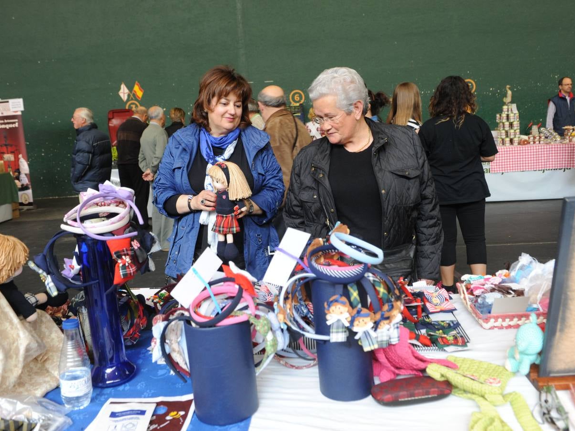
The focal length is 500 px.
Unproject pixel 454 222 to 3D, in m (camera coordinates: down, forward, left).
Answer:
(0.05, 3.09, -1.04)

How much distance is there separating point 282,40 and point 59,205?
498 centimetres

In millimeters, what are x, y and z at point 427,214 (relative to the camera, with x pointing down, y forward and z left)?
(-3, 1900, -535)

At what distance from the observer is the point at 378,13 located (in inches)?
341

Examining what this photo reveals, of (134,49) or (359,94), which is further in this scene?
(134,49)

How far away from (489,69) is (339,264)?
28.1 feet

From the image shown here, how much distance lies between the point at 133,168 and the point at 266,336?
5480 millimetres

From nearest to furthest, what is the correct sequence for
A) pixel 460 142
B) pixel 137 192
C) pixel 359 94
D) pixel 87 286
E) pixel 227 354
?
pixel 227 354 → pixel 87 286 → pixel 359 94 → pixel 460 142 → pixel 137 192

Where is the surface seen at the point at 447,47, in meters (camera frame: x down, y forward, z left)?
(-2.91, 8.58, -2.77)

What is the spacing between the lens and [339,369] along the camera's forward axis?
1.10 meters

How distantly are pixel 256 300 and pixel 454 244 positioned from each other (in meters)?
2.29

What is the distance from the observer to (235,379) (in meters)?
1.05

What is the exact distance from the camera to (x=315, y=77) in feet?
29.0

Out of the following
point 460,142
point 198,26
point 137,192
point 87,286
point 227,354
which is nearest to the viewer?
point 227,354

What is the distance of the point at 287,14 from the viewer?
886cm

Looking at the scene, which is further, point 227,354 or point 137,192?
point 137,192

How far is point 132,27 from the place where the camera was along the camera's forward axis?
9.11m

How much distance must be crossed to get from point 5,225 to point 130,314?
672cm

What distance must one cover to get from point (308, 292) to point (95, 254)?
541 millimetres

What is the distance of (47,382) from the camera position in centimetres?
128

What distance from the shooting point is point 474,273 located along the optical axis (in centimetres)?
309

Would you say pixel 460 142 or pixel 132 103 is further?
pixel 132 103

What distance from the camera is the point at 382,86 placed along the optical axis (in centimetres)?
887
